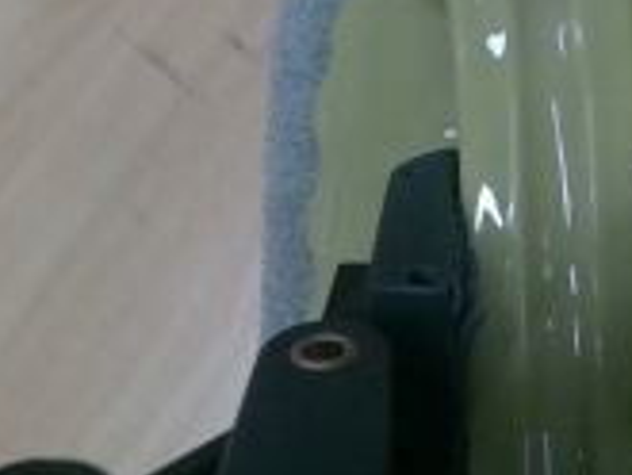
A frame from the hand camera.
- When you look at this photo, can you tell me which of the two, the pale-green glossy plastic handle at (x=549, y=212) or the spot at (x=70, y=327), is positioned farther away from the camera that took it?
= spot at (x=70, y=327)
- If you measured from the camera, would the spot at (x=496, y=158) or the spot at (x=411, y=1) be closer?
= spot at (x=496, y=158)
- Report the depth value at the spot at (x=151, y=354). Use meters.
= 0.274
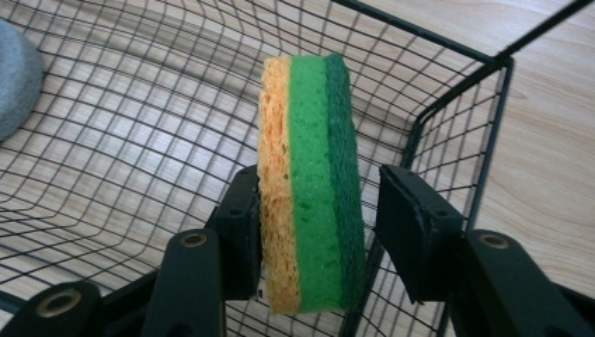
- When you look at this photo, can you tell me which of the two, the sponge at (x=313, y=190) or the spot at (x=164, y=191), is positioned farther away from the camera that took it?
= spot at (x=164, y=191)
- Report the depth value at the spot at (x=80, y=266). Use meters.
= 0.166
